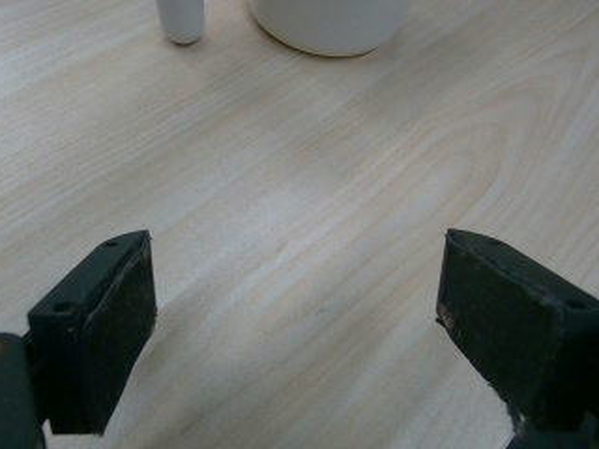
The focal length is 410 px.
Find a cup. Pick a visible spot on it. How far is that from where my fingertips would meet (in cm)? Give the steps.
Where the fingertips would meet: pixel (300, 251), depth ≈ 11.4 cm
Cup: pixel (328, 23), depth ≈ 15.7 cm
Ahead = object depth - fingertip depth = 15.7 - 11.4 = 4.3 cm
Right of the fingertips ≈ 1.5 cm
Down from the fingertips ≈ -8.6 cm
Straight-line distance = √(ahead² + right² + down²) = √(4.3² + 1.5² + (-8.6)²) = 9.7 cm
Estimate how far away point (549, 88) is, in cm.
17.7
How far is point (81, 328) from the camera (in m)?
0.062
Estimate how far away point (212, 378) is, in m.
0.109
